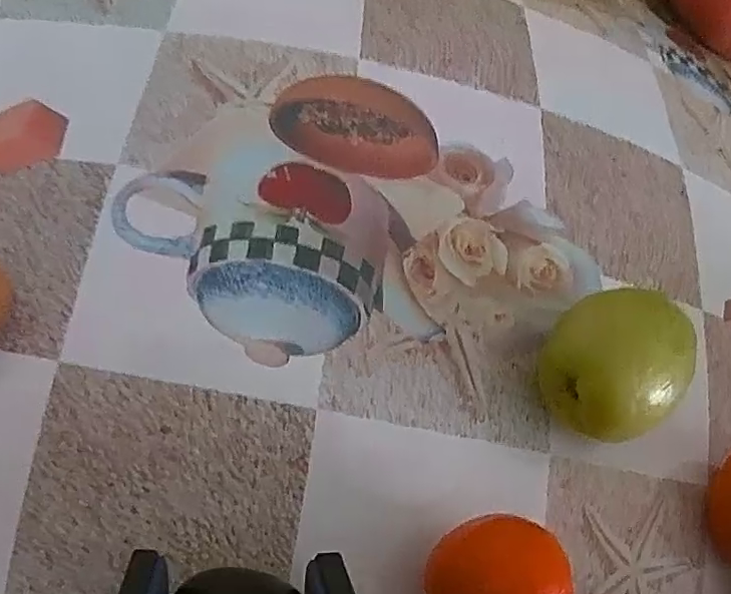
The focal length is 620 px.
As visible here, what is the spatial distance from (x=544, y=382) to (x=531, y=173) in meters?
0.080

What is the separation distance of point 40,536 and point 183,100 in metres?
0.135

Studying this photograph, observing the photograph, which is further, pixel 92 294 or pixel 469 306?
pixel 469 306

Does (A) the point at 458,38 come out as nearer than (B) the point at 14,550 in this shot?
No

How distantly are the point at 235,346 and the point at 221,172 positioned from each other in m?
0.054

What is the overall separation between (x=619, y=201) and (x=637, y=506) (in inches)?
4.10

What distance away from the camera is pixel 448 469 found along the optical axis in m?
0.154

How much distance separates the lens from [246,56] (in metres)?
0.195

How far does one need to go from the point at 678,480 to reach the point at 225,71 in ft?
0.635

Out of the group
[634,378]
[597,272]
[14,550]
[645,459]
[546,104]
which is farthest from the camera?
[546,104]

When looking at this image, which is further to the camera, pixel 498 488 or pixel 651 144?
pixel 651 144

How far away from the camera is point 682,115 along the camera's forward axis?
0.245 metres

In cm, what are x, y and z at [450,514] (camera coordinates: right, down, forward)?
(2.3, 5.4, 14.9)

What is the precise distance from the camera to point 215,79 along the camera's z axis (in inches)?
7.41

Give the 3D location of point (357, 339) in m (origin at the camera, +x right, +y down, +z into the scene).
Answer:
(-0.002, 0.011, 0.163)

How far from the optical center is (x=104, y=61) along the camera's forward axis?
18.3cm

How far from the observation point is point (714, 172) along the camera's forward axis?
0.236 m

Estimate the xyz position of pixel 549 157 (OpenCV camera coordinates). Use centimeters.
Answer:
(6.6, -5.0, 20.8)

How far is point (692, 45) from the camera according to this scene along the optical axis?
0.284 m

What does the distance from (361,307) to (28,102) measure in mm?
124

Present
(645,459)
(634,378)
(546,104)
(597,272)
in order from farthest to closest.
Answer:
(546,104)
(597,272)
(645,459)
(634,378)

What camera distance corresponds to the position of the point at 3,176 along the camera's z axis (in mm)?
158

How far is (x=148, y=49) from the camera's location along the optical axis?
7.41 inches
